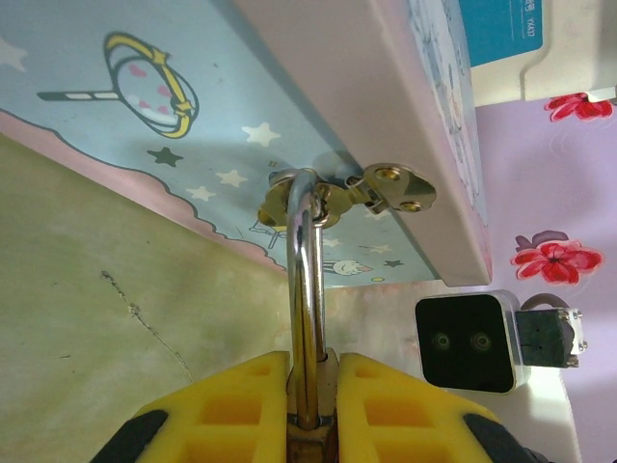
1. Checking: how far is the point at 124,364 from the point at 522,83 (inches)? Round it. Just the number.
13
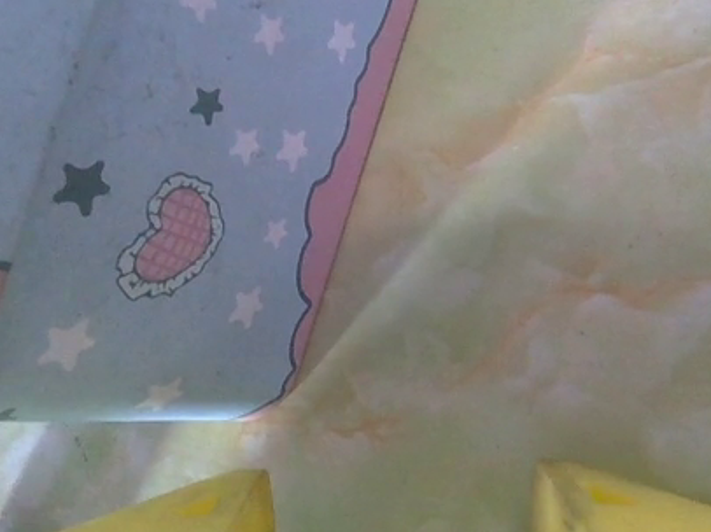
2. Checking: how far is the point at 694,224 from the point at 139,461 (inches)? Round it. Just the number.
4
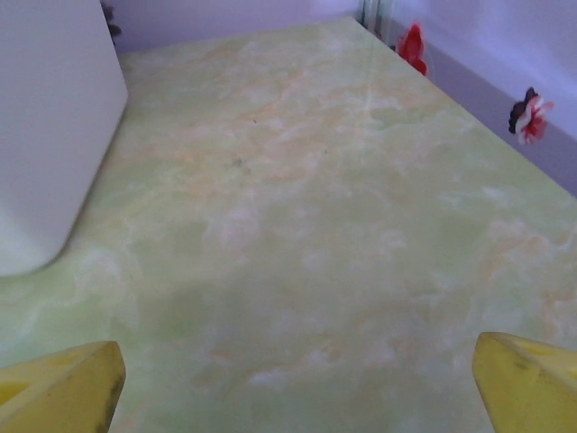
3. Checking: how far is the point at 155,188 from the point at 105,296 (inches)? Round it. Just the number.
3
